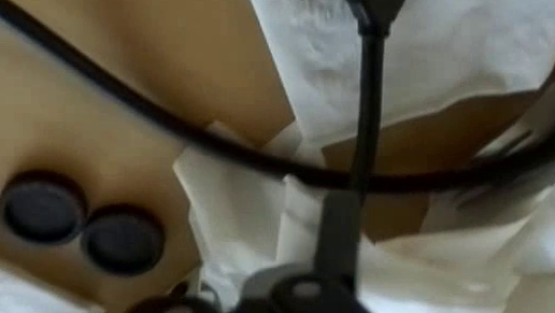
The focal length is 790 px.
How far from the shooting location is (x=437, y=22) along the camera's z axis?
271 millimetres

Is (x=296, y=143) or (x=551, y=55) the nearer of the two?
(x=551, y=55)

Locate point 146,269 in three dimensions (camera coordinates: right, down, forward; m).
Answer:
(-0.051, 0.045, 0.326)

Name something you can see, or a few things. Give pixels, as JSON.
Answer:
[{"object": "black HDMI cable", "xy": [440, 180]}]

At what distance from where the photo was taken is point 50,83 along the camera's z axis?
0.941ft

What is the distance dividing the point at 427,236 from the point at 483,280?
28 millimetres

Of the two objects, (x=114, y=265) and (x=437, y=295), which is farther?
(x=114, y=265)

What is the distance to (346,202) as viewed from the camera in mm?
153

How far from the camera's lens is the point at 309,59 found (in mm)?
280

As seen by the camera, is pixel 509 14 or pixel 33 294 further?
pixel 33 294

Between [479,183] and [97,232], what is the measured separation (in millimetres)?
148

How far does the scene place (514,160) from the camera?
0.289 metres

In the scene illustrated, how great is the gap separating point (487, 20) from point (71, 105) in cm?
15.1

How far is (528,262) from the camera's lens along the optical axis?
305mm

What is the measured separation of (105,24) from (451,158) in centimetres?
13.7

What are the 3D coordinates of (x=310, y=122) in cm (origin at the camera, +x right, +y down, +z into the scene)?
(1.3, -1.3, 29.3)

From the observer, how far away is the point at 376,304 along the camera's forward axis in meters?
0.291

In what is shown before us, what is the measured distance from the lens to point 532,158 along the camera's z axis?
284 mm
